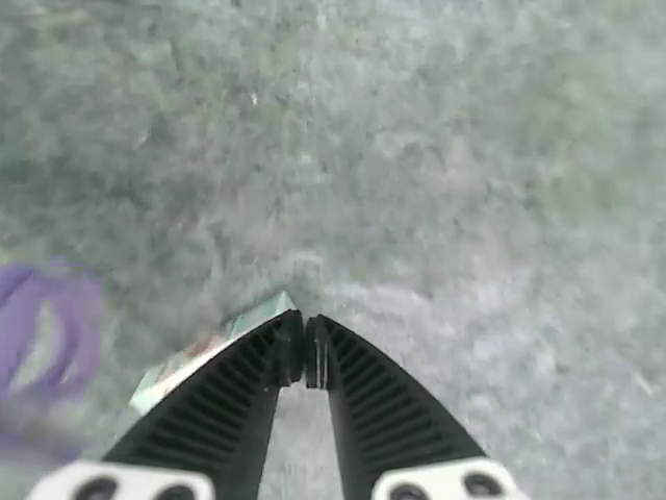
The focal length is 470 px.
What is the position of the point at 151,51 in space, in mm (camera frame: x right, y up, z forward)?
(-51, 53, 125)

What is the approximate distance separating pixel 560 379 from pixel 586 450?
0.108ft

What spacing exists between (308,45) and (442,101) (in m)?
0.04

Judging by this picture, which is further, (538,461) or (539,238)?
(538,461)

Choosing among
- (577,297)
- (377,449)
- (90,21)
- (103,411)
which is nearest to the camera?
(377,449)

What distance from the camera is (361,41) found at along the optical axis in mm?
122

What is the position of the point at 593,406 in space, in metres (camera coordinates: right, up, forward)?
(0.086, -0.053, 0.161)

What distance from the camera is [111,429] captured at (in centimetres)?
17.0

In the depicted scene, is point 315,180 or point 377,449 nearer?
point 377,449

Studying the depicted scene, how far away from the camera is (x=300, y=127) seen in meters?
0.13

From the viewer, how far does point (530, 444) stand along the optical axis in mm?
168

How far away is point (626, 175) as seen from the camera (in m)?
0.13

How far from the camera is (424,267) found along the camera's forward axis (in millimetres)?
145

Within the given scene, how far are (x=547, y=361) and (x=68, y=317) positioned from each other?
158 mm

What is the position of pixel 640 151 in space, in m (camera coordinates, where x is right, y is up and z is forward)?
(0.082, 0.027, 0.130)

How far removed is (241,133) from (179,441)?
3.26 inches

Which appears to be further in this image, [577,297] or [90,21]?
[577,297]

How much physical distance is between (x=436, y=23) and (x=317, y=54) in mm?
31

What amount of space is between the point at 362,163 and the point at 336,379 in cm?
6.1

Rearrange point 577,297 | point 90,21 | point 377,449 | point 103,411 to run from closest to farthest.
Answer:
point 377,449
point 90,21
point 577,297
point 103,411

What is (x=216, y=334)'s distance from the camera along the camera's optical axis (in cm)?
15.3

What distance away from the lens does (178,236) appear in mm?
143

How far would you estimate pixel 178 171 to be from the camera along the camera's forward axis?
0.14m
